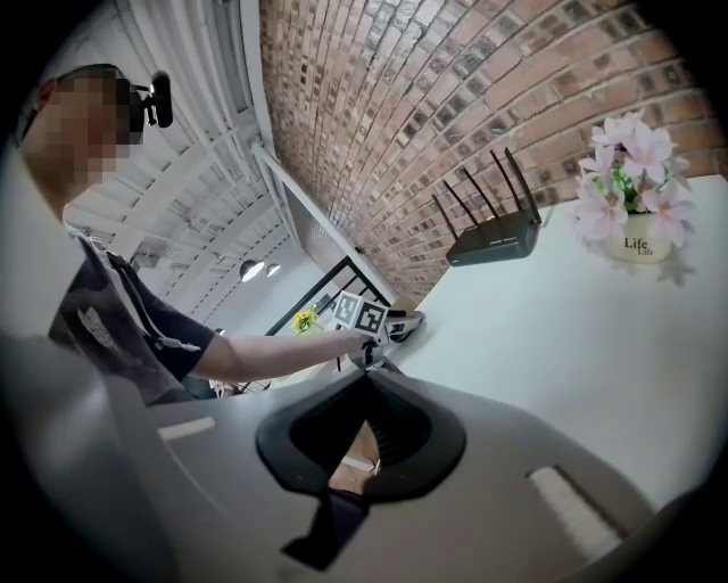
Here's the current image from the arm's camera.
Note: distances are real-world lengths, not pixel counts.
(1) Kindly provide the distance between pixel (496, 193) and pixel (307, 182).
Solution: Looks like 65.6 inches.
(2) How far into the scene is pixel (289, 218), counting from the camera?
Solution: 135.4 inches, roughly.
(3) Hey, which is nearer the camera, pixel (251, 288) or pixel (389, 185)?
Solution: Looks like pixel (389, 185).
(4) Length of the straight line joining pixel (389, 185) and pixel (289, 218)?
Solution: 132.4 inches or so.
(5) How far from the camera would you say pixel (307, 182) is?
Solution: Roughly 60.1 inches from the viewpoint.
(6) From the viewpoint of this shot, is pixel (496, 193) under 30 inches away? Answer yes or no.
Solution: yes
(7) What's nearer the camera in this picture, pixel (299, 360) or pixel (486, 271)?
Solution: Looks like pixel (299, 360).
